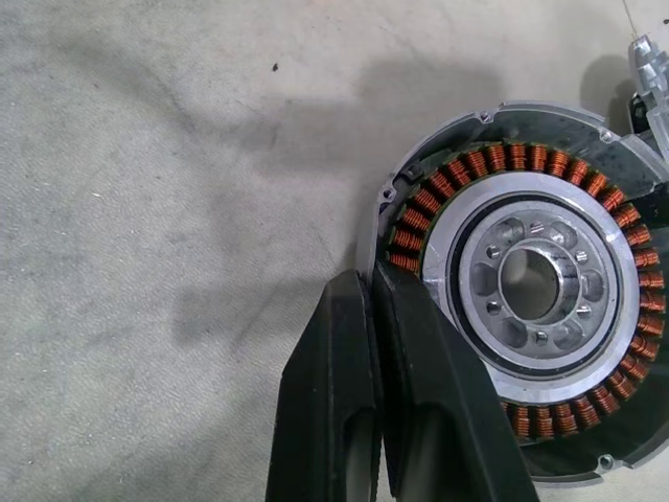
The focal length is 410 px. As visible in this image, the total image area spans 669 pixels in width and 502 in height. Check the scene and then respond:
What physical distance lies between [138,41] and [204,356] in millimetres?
91

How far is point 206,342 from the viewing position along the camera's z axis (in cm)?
10.6

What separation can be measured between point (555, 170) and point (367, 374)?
88 mm

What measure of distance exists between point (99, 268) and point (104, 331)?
0.052 feet

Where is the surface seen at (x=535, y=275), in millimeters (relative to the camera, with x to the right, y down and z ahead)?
(57, 7, 112)

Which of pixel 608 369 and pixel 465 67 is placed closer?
pixel 608 369

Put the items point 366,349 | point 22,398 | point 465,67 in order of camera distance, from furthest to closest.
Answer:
point 465,67
point 22,398
point 366,349

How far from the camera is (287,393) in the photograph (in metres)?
0.062

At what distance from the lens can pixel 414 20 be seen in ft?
0.482

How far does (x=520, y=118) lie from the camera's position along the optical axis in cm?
11.6

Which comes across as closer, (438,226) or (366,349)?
(366,349)

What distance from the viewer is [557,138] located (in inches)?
4.81

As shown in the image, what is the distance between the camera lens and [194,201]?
113mm

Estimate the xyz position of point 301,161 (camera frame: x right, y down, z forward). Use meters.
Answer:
(-0.009, -0.027, 0.123)

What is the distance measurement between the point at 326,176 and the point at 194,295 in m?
0.052

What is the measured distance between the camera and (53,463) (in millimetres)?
93

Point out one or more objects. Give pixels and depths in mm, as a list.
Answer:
- motor housing (529,282): 113 mm

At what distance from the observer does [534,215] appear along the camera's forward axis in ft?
0.361
